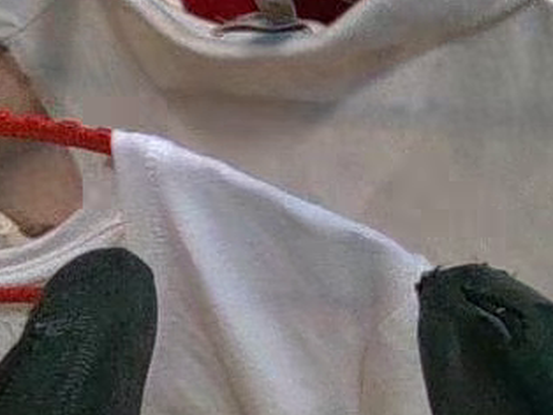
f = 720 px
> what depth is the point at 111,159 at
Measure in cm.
20.6 cm
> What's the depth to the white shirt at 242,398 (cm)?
22.5 cm
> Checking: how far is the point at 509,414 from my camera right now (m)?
0.073 m
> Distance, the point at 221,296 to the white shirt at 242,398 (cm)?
3.9 cm
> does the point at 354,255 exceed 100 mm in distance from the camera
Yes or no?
Yes
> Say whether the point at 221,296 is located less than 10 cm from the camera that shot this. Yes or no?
No
